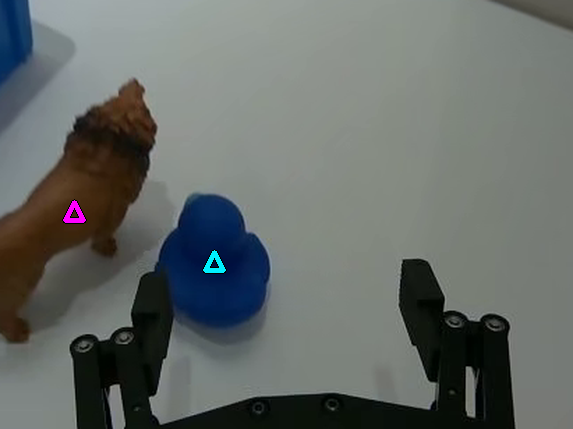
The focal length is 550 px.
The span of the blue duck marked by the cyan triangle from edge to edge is 47 mm.
